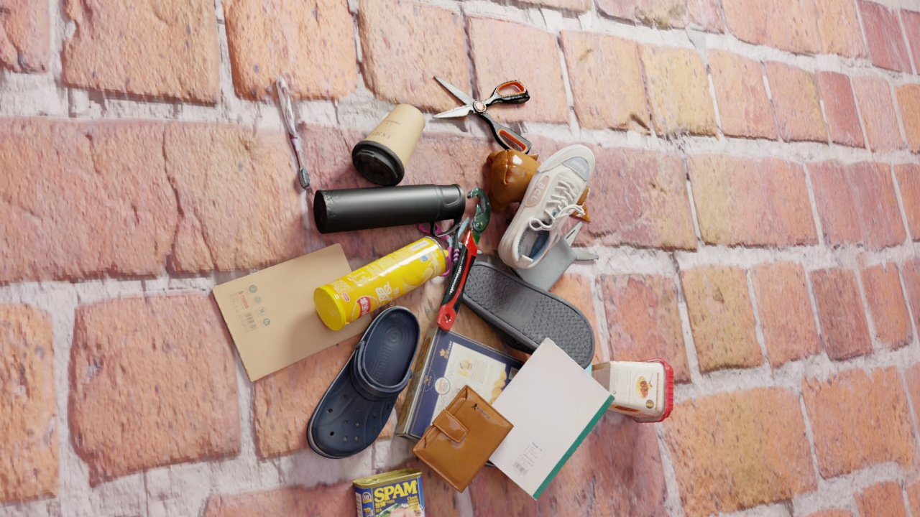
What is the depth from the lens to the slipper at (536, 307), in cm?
113.9
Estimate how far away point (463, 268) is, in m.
1.104
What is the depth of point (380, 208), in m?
1.030
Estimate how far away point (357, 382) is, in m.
0.933
